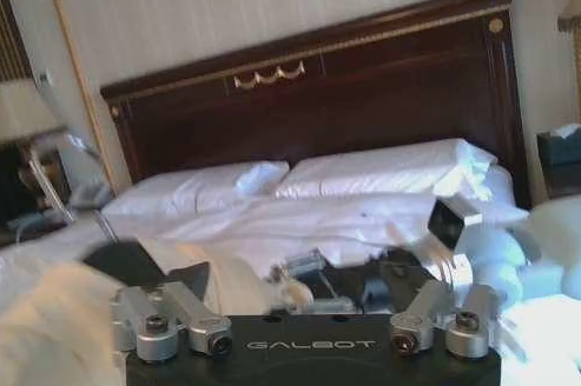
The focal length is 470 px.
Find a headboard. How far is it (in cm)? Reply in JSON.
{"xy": [417, 73], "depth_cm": 179.4}
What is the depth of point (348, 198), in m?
1.320
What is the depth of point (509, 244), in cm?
47.3
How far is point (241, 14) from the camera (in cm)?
208.2
